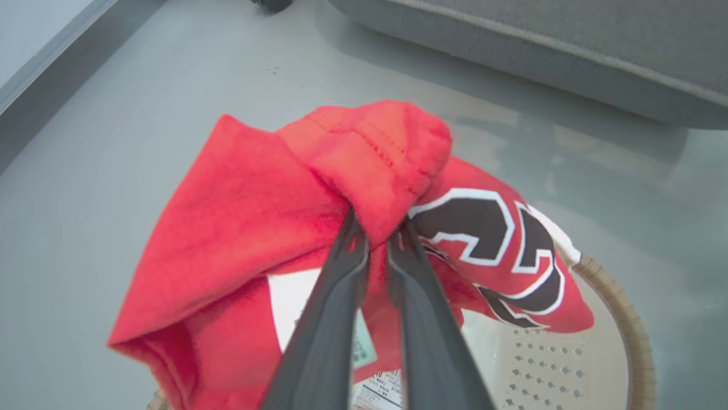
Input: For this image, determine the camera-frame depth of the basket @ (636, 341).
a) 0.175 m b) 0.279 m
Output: a)
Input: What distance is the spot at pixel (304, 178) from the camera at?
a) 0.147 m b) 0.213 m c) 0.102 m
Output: c)
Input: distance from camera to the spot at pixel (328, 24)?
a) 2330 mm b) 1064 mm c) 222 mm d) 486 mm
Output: d)
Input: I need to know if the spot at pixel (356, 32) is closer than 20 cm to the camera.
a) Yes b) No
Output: b)
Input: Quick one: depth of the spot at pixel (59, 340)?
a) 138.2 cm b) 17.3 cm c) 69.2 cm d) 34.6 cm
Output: d)
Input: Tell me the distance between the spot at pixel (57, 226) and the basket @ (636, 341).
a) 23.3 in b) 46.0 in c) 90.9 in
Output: a)
